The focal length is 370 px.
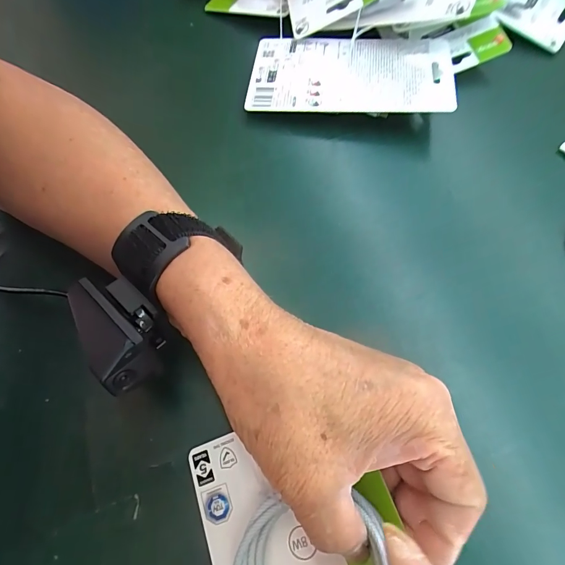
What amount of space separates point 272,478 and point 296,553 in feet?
0.232

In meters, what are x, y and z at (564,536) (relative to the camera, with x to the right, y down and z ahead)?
(0.156, 0.140, 0.203)

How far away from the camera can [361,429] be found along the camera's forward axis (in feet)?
0.482

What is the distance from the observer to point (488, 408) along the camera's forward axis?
23.0 cm

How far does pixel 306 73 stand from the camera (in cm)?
33.1

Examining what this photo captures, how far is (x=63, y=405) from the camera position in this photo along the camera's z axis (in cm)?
22.9

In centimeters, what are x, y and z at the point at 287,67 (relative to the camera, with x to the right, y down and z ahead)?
(0.5, -19.9, 34.0)

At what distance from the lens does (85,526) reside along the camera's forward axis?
0.662ft

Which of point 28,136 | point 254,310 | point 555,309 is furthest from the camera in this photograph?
point 555,309

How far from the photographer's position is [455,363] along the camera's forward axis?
242mm

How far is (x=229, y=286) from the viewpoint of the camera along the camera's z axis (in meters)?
0.171

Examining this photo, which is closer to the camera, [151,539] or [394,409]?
[394,409]

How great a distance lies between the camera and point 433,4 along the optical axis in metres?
0.294

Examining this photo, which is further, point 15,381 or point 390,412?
point 15,381

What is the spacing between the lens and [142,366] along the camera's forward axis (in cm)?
18.7

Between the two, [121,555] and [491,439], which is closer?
[121,555]

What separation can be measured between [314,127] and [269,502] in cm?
28.5

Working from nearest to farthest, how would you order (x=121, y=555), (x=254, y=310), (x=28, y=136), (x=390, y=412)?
(x=390, y=412)
(x=254, y=310)
(x=121, y=555)
(x=28, y=136)

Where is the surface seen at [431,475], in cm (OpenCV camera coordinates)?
(6.2, 8.0, 15.2)

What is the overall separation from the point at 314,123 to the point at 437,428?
26.7 centimetres

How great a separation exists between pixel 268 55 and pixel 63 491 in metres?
0.378

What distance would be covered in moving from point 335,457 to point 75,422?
0.168m

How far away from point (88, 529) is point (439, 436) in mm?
192
